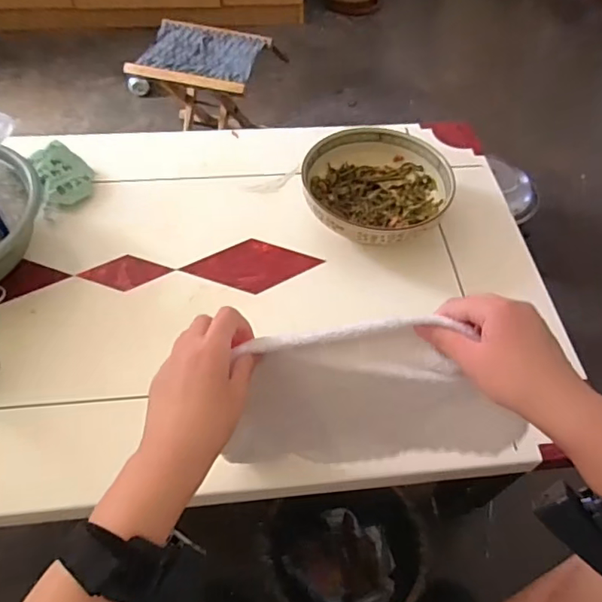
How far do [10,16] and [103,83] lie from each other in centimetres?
44.2

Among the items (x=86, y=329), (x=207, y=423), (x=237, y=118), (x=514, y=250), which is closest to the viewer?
(x=207, y=423)

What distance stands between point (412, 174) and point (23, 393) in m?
0.633

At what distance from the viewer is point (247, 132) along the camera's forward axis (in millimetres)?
939

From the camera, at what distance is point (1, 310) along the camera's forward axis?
2.245 ft

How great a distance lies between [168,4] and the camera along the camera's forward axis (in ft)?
6.067

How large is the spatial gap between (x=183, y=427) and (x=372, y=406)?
0.615 ft

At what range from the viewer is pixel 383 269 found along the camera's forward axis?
2.506 feet

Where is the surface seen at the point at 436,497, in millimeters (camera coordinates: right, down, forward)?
(255, 367, 946)

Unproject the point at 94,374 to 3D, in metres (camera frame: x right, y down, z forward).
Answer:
(-0.261, 0.094, 0.662)

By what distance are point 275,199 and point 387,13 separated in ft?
6.522

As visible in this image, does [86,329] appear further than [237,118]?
No

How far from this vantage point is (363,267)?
763 millimetres

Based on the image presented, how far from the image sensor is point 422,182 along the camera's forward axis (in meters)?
0.822

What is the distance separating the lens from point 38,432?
629mm

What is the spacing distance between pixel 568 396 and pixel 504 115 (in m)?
1.672

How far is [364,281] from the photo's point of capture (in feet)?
2.465

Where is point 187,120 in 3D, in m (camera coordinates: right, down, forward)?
(-0.303, -0.485, 1.447)

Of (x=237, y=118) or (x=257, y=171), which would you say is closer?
(x=257, y=171)

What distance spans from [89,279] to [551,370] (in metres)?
0.601

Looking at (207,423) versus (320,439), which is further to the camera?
(320,439)

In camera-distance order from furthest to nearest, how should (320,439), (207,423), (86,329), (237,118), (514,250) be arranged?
(237,118) > (514,250) > (86,329) > (320,439) > (207,423)

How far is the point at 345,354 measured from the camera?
1.427ft
